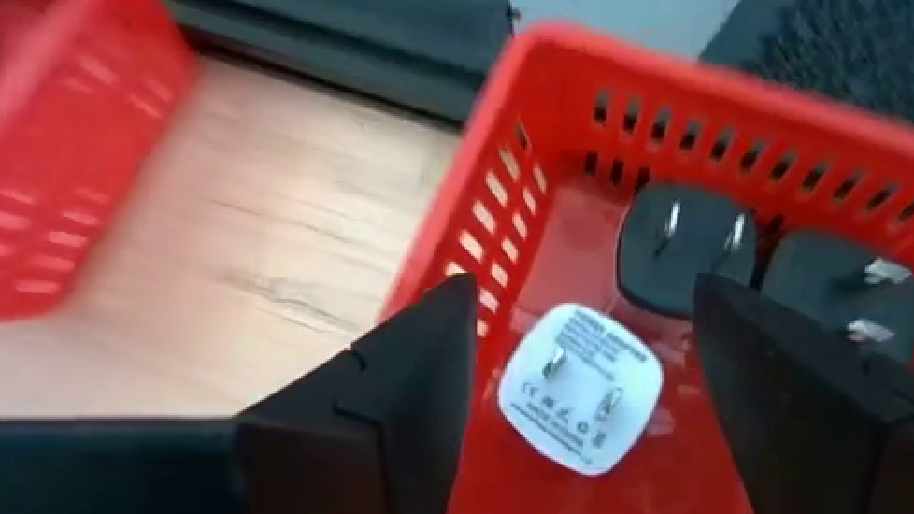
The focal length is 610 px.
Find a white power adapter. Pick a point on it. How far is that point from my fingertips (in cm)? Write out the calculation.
Where the fingertips would meet: at (586, 298), depth ≈ 10.9 cm
White power adapter: at (584, 378), depth ≈ 11.9 cm
Forward = object depth - fingertip depth = 11.9 - 10.9 = 1.0 cm
Right of the fingertips ≈ 0.1 cm
Down from the fingertips ≈ 1.8 cm
Distance = √(forward² + right² + down²) = √(1.0² + 0.1² + 1.8²) = 2.1 cm
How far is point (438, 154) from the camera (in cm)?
17.8
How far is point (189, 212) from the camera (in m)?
0.178
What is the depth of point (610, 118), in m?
0.138
